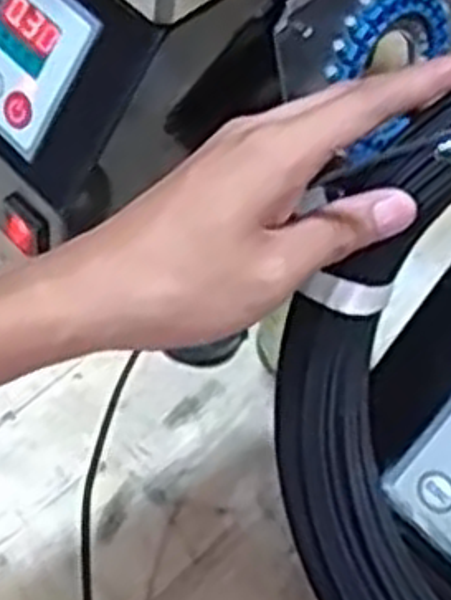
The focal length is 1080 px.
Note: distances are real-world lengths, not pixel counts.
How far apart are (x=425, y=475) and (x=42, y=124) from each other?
0.257 metres

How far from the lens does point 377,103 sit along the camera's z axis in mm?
390

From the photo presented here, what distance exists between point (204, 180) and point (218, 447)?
0.262 m

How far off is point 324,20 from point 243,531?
0.929ft

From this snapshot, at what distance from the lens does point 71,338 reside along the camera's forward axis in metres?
0.372

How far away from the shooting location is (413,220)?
420mm

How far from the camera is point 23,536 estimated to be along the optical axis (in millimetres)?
574

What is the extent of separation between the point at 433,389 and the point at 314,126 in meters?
0.142

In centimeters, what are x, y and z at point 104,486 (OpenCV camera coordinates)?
(-6.6, 10.0, 59.2)

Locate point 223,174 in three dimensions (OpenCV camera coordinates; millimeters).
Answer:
(-1, -45, 382)

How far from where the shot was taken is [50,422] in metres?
0.610

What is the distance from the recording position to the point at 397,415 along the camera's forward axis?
48.1 centimetres

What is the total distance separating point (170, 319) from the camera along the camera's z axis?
1.238 feet

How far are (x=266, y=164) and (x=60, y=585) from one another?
28.4 centimetres

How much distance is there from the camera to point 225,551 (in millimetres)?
584

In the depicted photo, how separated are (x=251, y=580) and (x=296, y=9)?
30.5 centimetres

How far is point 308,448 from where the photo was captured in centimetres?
45.9

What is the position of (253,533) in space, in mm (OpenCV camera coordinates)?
(14, 124, 591)

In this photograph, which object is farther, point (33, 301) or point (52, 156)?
point (52, 156)
